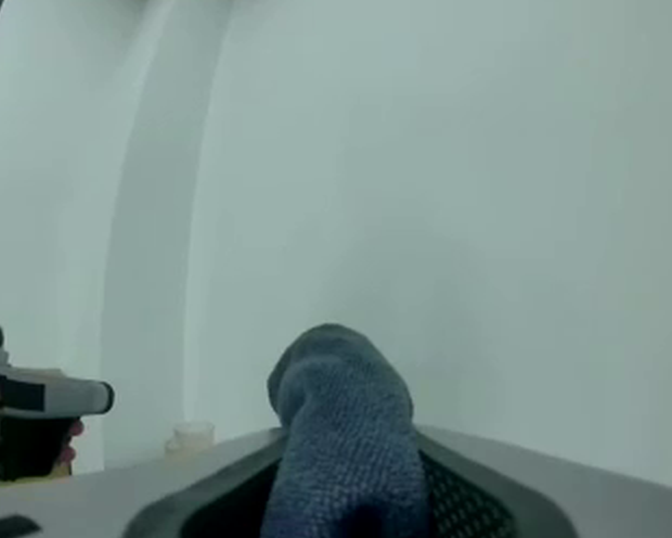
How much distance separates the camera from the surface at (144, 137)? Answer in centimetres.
70.6 centimetres, roughly.
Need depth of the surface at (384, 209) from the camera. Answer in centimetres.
Roughly 50.4 centimetres.
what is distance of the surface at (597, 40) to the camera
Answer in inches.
It's about 13.2 inches away.
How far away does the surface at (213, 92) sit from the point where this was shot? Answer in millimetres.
Roughly 858 millimetres from the viewpoint.
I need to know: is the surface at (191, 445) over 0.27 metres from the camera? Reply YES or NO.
YES.
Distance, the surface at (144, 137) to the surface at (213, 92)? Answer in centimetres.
That's roughly 27.2 centimetres.
